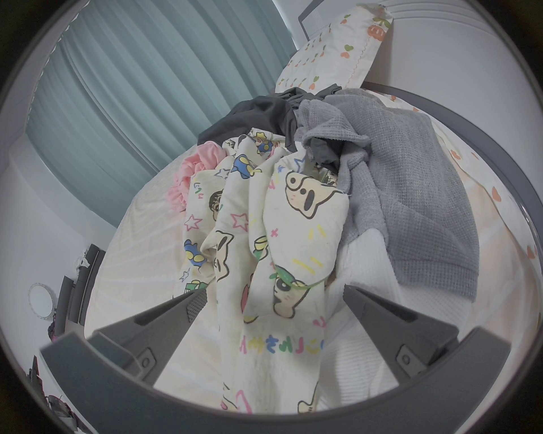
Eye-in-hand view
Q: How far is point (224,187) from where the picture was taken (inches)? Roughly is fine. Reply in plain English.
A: The depth is 7 inches.
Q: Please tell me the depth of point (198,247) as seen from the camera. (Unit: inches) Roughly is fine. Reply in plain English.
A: Around 7 inches.
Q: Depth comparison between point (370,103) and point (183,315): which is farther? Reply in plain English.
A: Point (370,103) is the farther one.
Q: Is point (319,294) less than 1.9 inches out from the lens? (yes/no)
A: No
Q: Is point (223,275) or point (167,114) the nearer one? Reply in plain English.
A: Point (223,275) is in front.
